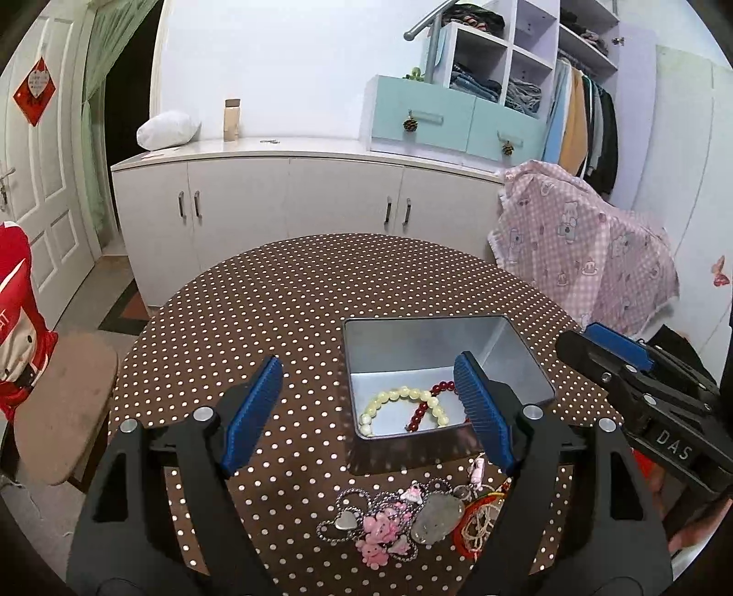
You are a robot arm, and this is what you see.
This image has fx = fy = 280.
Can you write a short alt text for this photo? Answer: A gripper reaches over a round polka-dot table holding beaded jewelry and an open metal box.
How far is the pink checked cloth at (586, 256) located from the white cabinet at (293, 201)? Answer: approximately 940 mm
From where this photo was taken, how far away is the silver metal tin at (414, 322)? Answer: approximately 210 mm
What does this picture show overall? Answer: It shows a room with a brown polka-dot table where some bracelets sit in an open metal container and more trinkets lie in front of it, with white cabinets and hanging clothes behind and black gripper fingers with blue pads in the foreground.
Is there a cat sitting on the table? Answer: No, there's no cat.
